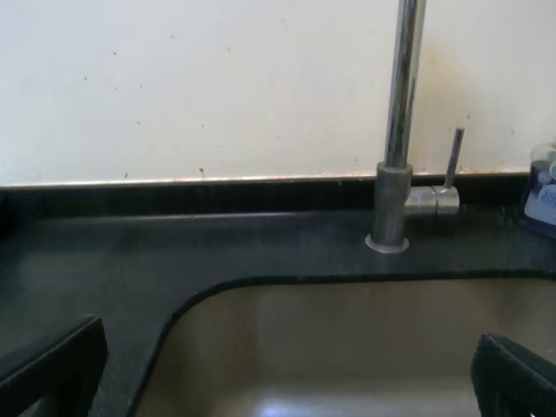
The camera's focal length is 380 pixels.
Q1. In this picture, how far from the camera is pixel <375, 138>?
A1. Roughly 41.4 centimetres from the viewpoint.

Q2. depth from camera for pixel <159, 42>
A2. I'd say 38.3 centimetres.

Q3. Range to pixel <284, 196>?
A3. Around 42.7 centimetres.

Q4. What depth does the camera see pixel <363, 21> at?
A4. About 36.9 centimetres from the camera.

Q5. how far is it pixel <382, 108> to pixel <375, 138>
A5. Around 3.3 centimetres, point to point.

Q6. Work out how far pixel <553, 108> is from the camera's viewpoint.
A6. Somewhere near 40.1 centimetres.

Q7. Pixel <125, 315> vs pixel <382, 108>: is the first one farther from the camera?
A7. No.

